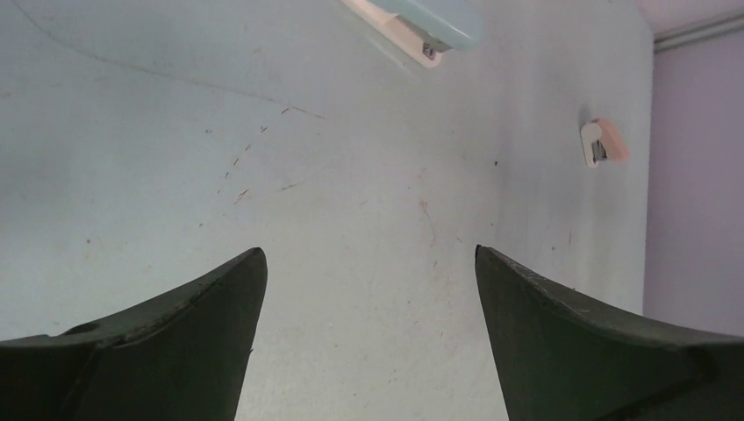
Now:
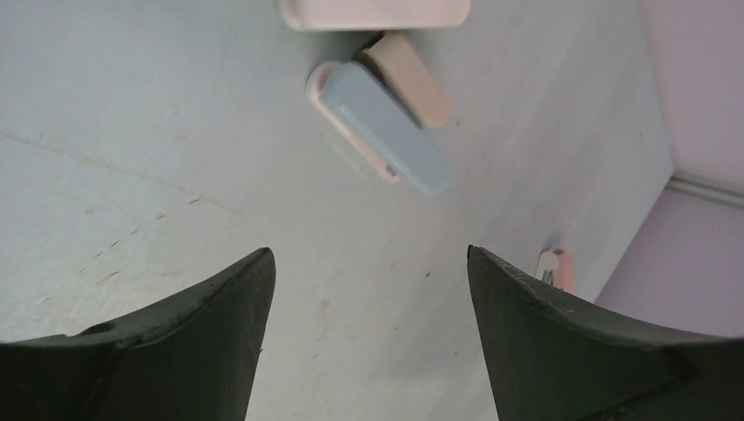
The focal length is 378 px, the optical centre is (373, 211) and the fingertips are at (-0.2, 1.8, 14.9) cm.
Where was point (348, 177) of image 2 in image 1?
[396, 70]
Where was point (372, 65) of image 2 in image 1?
out of view
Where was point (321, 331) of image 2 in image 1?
[431, 237]
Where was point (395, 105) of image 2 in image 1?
out of view
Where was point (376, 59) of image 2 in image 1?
out of view
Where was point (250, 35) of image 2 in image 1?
out of view
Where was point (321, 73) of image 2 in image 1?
out of view
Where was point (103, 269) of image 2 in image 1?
[235, 189]
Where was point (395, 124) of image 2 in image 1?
out of view
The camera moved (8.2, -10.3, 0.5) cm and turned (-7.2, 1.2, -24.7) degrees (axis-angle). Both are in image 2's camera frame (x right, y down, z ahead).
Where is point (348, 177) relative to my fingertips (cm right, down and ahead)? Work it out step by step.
Same point in image 1: (396, 70)
Lens distortion: small
Without the rotation = (396, 70) rotated by (7.2, -1.2, 24.7) degrees = (459, 37)
Disparity in y = 37 - 177 = -140 px
Pixels from centre = 37 - 211 = -174 px
Depth = (focal length * move down - pixels from centre * move ahead) / disparity = (378 * (-10.3) - (-174) * 0.5) / (-140) = (-3893.4 - (-87)) / (-140) = -3806.4 / (-140) = 27.2 cm
Right of the camera = (x - centre x) * depth / focal length = (348 - 373) * 27.2 / 378 = -1.8 cm
Down from the camera = (y - centre y) * depth / focal length = (177 - 211) * 27.2 / 378 = -2.4 cm
Offset = (right, down, depth) - fingertips = (-1.8, -2.4, 27.2) - (-0.2, 1.8, 14.9) = (-1.6, -4.2, 12.3) cm
Would closing now pinch that exact spot? no
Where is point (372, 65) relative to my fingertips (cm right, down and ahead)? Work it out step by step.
Same point in image 1: out of view, so can't triangulate
Estimated depth: about 22.8 cm
Right of the camera = (x - centre x) * depth / focal length = (372 - 373) * 22.8 / 378 = -0.1 cm
Down from the camera = (y - centre y) * depth / focal length = (65 - 211) * 22.8 / 378 = -8.8 cm
Offset = (right, down, depth) - fingertips = (-0.1, -8.8, 22.8) - (-0.2, 1.8, 14.9) = (0.1, -10.6, 7.9) cm
Would closing now pinch that exact spot? no
